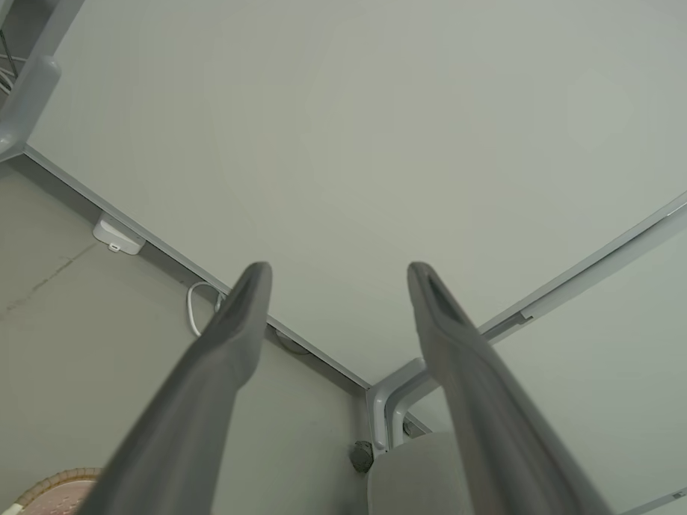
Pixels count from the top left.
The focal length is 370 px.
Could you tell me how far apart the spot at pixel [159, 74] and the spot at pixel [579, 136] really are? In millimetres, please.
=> That's roughly 732 millimetres.
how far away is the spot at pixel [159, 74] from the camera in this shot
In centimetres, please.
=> It's about 58.7 centimetres away.
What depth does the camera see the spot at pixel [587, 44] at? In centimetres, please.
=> 55.3 centimetres or so.
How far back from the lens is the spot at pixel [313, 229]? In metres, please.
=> It's about 0.733 metres away.
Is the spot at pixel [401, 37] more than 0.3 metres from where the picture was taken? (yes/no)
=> Yes
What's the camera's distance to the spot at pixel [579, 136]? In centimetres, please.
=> Depth: 62.9 centimetres.
